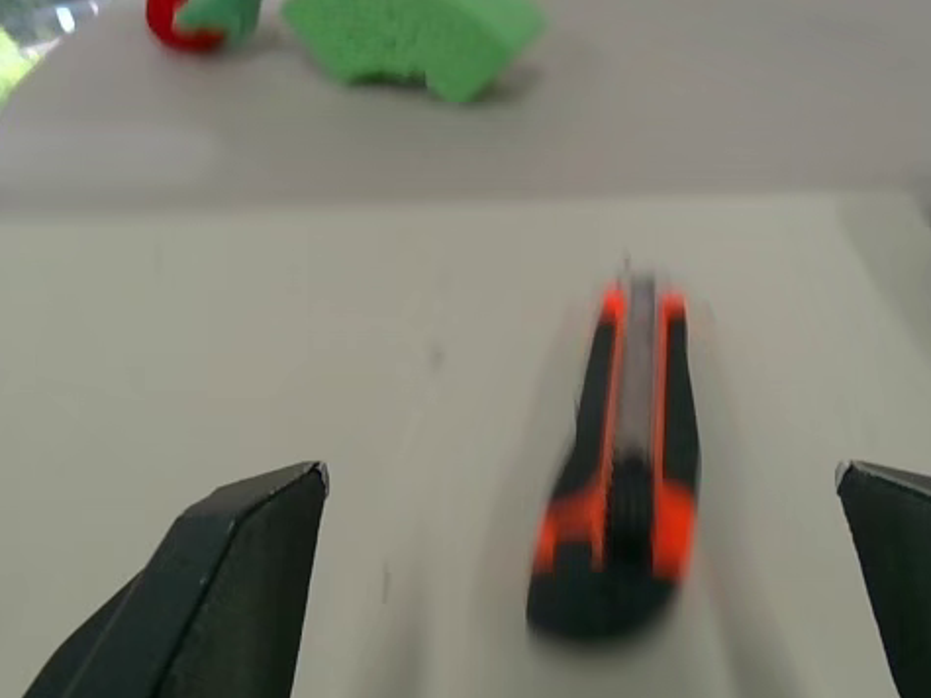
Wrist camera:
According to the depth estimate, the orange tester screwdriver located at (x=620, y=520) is 17.3 cm from the camera.
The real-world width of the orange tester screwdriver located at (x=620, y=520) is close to 3.1 cm.
